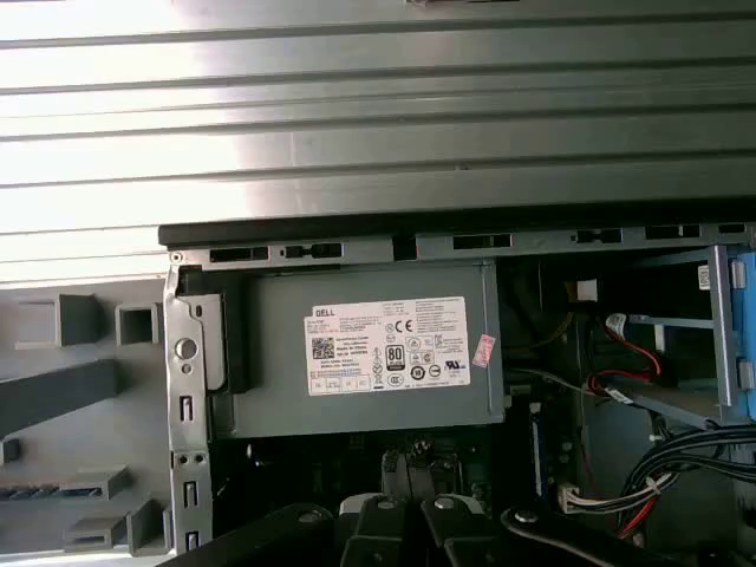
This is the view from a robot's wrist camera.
object length the power supply (millimetres): 125
camera-to-power supply distance (millimetres): 223
the power supply physical width (millimetres): 78
